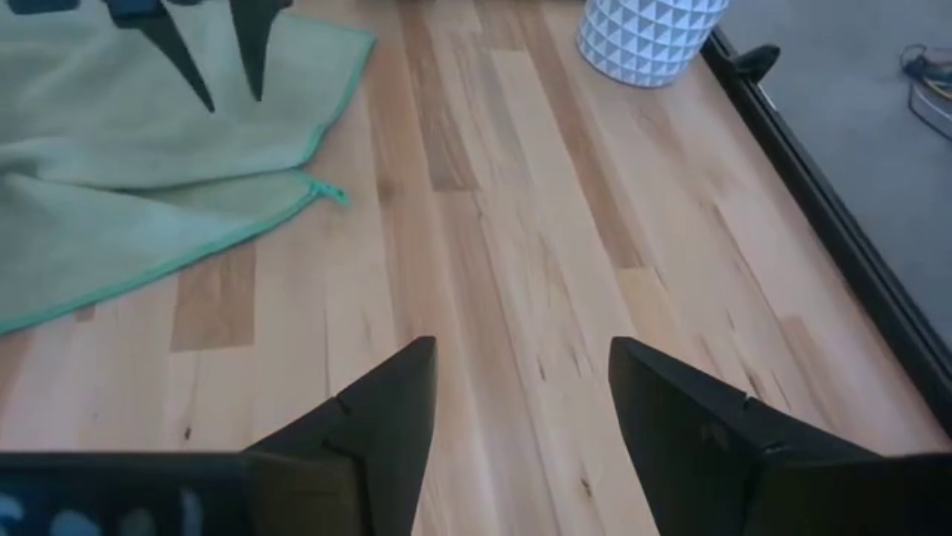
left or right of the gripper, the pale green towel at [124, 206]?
For the pale green towel, it's left.
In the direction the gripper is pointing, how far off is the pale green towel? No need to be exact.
225 mm more.
